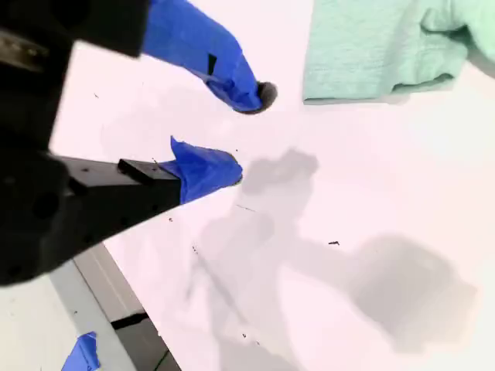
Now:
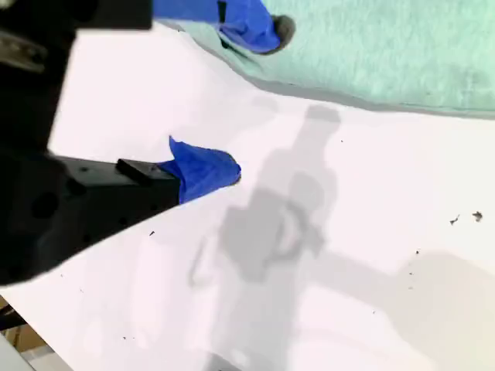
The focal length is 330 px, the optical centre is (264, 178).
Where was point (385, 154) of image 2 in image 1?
out of view
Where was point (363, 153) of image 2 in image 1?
out of view
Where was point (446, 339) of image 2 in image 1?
out of view
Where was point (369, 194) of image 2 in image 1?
out of view
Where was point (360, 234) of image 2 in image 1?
out of view
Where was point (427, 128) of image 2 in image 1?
out of view
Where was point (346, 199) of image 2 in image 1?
out of view
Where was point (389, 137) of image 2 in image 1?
out of view
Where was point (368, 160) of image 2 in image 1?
out of view
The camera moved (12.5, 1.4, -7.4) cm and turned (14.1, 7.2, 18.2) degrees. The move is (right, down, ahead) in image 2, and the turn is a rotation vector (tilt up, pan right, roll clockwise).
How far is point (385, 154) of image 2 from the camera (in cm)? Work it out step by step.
In image 1: out of view, so can't triangulate
Depth ≈ 14.5 cm
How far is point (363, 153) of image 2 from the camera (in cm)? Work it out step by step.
In image 1: out of view, so can't triangulate
Depth ≈ 15.0 cm
